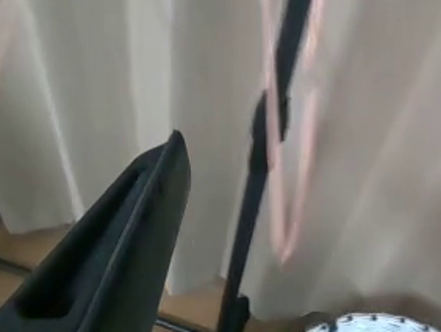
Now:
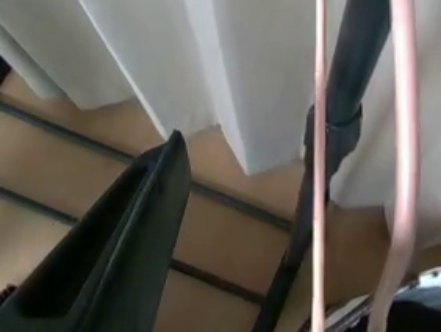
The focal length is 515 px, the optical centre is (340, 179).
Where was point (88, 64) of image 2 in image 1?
[29, 183]
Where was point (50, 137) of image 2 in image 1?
out of view
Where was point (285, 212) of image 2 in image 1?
[206, 328]
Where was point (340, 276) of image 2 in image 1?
out of view
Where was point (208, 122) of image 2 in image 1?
hidden
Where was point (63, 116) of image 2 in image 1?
out of view
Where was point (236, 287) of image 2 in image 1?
out of view
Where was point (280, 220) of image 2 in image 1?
out of view
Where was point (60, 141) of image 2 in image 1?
out of view
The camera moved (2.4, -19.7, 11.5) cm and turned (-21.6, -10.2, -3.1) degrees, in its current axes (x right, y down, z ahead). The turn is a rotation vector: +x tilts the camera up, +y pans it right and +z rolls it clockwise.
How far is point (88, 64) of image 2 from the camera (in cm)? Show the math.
In image 1: (29, 183)
Lens distortion: small
Without the rotation = (29, 183) rotated by (21.6, 10.2, 3.1) degrees = (132, -27)
Parallax in y = -27 - 64 = -91 px
Pixels from centre = -27 - 179 = -206 px
Depth = (focal length × move down - pixels from centre × move ahead) / parallax = (515 × (-19.7) - (-206) × 11.5) / (-91) = (-10145.5 - (-2369)) / (-91) = -7776.5 / (-91) = 85.5 cm
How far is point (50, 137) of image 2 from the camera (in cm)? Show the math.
In image 1: out of view, so can't triangulate
Depth by eye ≈ 102.5 cm
